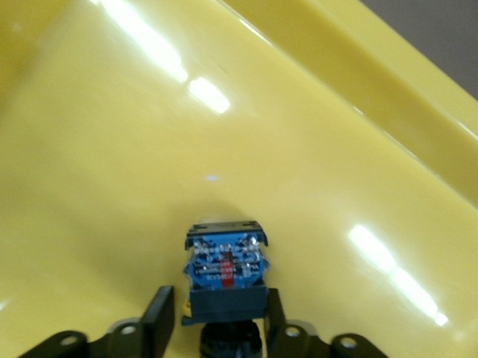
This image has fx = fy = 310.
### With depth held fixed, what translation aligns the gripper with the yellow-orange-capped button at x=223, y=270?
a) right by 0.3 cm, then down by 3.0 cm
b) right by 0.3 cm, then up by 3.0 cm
b) right by 0.3 cm, then up by 3.0 cm

